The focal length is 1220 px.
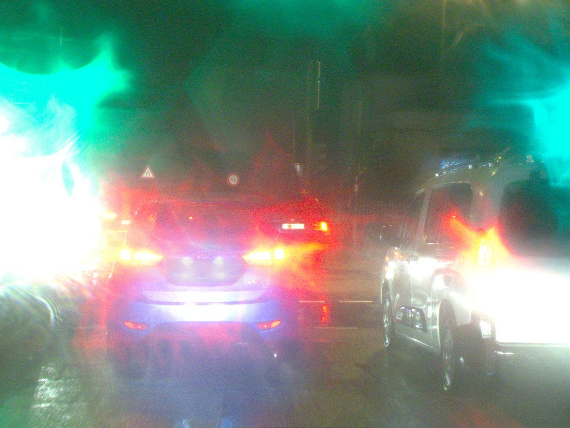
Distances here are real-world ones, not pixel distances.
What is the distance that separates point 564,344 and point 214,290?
3.18 meters

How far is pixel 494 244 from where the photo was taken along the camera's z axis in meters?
8.41

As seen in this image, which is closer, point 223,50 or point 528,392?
point 528,392

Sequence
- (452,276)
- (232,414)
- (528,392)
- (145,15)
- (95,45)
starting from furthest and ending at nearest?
(145,15), (95,45), (232,414), (452,276), (528,392)

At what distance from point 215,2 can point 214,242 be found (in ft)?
155

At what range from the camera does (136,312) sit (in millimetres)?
10202

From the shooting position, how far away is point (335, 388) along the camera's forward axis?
10157 millimetres

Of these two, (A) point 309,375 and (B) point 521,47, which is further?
(B) point 521,47

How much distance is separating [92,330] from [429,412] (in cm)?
313

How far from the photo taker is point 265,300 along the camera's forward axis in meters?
10.2

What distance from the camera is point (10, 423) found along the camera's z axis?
827cm

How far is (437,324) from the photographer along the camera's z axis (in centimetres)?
1023

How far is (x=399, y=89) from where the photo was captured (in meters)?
62.3

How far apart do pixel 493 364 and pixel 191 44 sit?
1942 inches

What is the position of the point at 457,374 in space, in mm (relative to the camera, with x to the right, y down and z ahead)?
(1191, 1097, 8419)

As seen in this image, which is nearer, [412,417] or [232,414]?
[412,417]

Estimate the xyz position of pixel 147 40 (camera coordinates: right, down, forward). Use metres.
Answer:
(-6.56, -8.23, 58.18)

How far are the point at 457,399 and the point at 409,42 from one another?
56.7 meters

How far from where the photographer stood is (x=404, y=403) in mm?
8617

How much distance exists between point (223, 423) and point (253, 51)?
50625 mm

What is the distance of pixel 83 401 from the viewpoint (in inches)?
392

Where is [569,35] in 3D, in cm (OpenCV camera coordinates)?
(392, -245, 1682)

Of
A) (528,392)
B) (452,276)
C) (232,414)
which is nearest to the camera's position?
(528,392)
